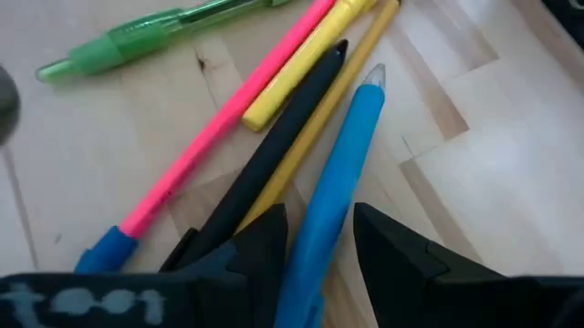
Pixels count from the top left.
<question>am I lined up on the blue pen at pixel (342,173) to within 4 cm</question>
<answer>Yes</answer>
